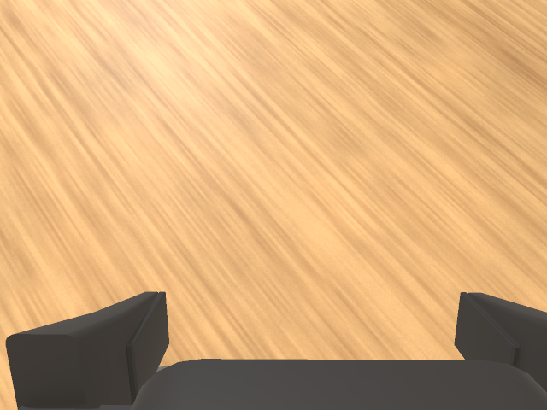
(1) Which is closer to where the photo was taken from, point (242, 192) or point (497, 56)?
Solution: point (242, 192)
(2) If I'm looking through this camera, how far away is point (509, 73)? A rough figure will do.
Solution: 0.22 meters
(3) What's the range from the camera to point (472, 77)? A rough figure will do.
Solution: 0.22 meters
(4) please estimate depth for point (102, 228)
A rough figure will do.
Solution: 0.18 meters
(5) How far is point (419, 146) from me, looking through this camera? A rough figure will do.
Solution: 0.20 meters
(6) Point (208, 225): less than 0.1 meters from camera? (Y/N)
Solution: N
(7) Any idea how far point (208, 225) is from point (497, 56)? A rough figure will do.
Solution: 0.19 meters
